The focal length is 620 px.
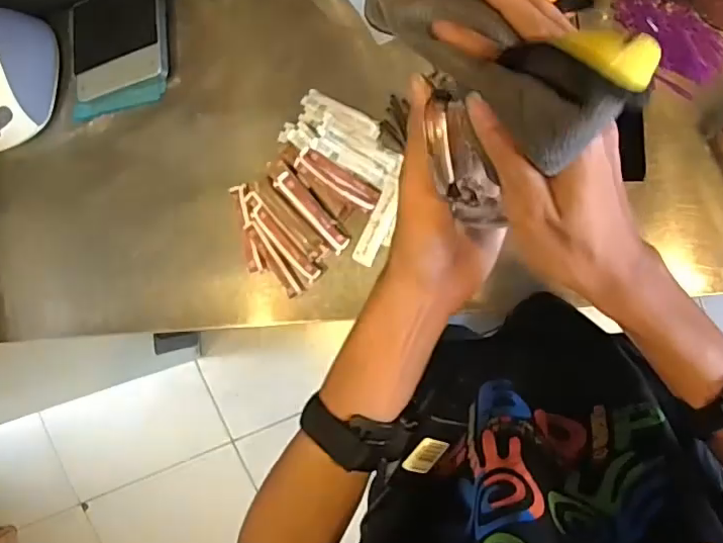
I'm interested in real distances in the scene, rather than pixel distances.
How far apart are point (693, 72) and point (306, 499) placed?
0.58 meters

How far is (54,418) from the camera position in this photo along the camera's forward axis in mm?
1595

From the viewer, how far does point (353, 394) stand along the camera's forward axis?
0.35 metres

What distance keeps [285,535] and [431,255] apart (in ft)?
0.65

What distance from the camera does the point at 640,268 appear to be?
0.964 ft

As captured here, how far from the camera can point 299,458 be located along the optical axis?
1.230ft

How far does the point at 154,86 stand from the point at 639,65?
64.2cm

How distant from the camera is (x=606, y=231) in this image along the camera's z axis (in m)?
0.28

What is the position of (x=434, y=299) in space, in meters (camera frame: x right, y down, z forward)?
(0.040, 0.015, 0.340)

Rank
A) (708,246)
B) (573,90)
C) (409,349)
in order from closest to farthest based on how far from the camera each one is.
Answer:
(573,90) < (409,349) < (708,246)

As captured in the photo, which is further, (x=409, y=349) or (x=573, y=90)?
(x=409, y=349)

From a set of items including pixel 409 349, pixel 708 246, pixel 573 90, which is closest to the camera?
pixel 573 90

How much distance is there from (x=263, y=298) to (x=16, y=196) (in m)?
0.41

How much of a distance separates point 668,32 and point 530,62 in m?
0.47

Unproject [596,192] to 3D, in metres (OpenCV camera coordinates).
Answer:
(0.106, -0.037, 0.267)

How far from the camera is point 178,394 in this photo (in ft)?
5.15

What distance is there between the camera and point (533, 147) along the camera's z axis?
9.48 inches

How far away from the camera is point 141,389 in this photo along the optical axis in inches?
61.72

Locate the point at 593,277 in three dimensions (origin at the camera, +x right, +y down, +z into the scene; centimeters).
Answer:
(11.1, 0.2, 28.5)

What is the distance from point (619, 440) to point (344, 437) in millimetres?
189

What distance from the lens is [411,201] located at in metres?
0.31
